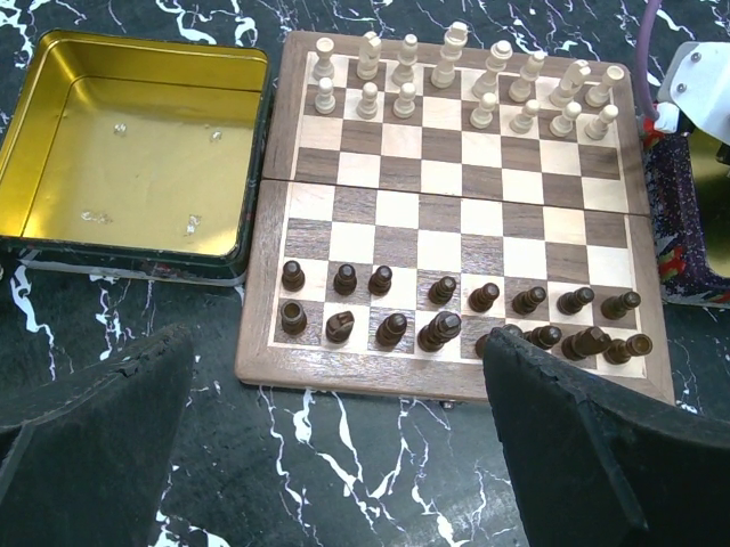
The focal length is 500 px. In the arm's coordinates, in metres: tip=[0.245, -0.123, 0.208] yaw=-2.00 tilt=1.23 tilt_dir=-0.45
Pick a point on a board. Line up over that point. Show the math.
Board: pixel (422, 194)
Spot straight below the gripper: (322, 403)
Error right in the picture ≈ 0.069 m
Error up in the picture ≈ 0.147 m
Picture right, in the arm's axes = (cos(yaw), sin(yaw)) = (cos(-2.00), sin(-2.00)) = (-0.416, -0.909)
Picture up, in the arm's axes = (-sin(yaw), cos(yaw)) = (0.909, -0.416)
Move = error right × picture right + error up × picture up = 0.069 × (-0.416, -0.909) + 0.147 × (0.909, -0.416) = (0.105, -0.124) m
Target = tip + move = (0.245, -0.123) + (0.105, -0.124) = (0.350, -0.247) m
Distance to move = √(0.105² + (-0.124)²) = 0.162 m
Already lined up (within 0.02 m)? 0.162 ≥ 0.02, so no
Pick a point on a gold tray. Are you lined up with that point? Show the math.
Gold tray: pixel (127, 164)
Spot straight below the gripper: (322, 403)
Error right in the picture ≈ -0.155 m
Error up in the picture ≈ 0.179 m
Picture right, in the arm's axes = (cos(yaw), sin(yaw)) = (cos(-2.00), sin(-2.00)) = (-0.416, -0.909)
Picture up, in the arm's axes = (-sin(yaw), cos(yaw)) = (0.909, -0.416)
Move = error right × picture right + error up × picture up = -0.155 × (-0.416, -0.909) + 0.179 × (0.909, -0.416) = (0.227, 0.066) m
Target = tip + move = (0.245, -0.123) + (0.227, 0.066) = (0.472, -0.057) m
Distance to move = √(0.227² + 0.066²) = 0.236 m
Lined up (within 0.02 m)? 0.236 ≥ 0.02, so no
